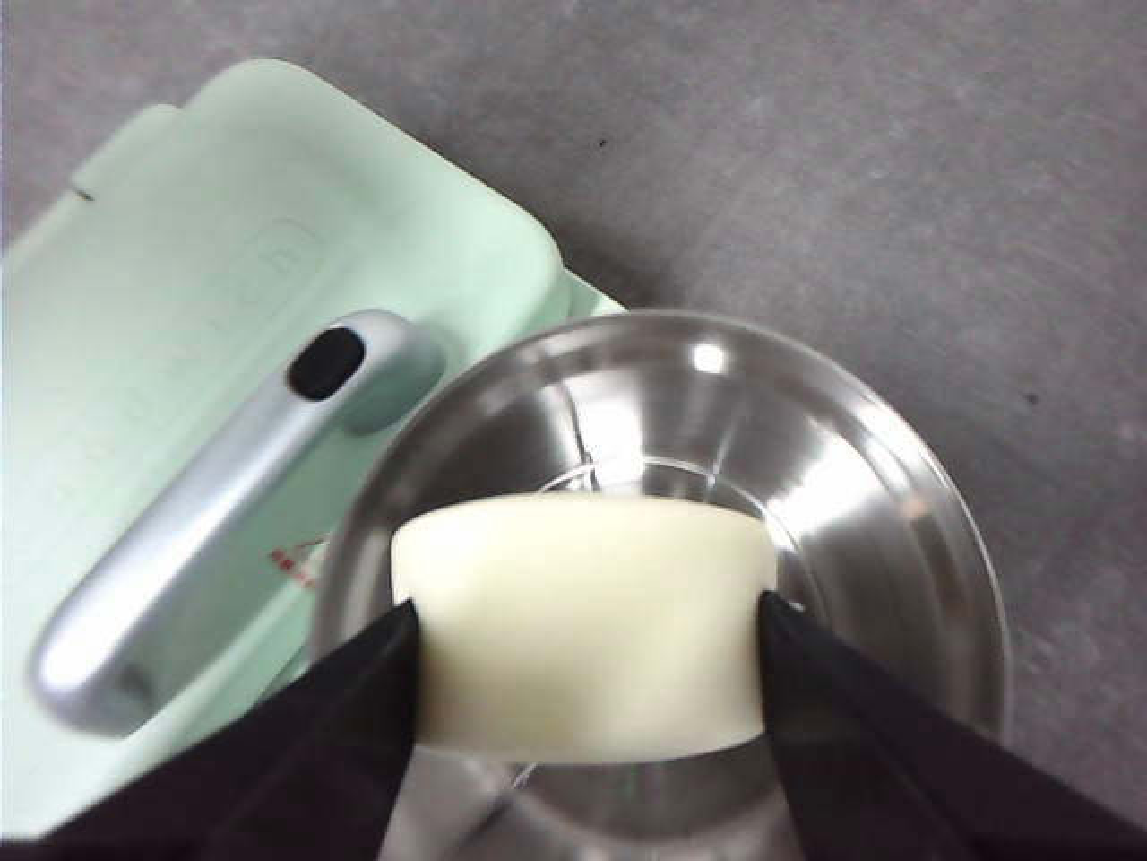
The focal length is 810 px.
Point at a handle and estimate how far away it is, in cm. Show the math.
Position in the image: (153, 610)
Endpoints: (61, 716), (413, 327)
Span in pixels = sqrt((413 - 61)^2 + (716 - 327)^2) = 525 px
Actual span ≈ 13.7 cm
Depth = focal length * actual span / span in pixels = 810 * 13.7 / 525 = 21.1 cm
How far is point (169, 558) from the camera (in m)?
0.208
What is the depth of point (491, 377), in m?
0.205
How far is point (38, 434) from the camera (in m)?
0.262
